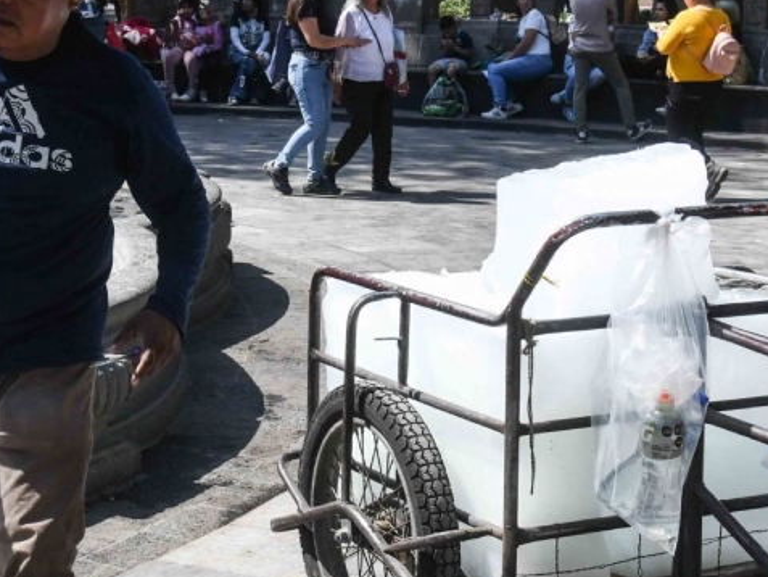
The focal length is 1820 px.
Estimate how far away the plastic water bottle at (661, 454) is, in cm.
393.4
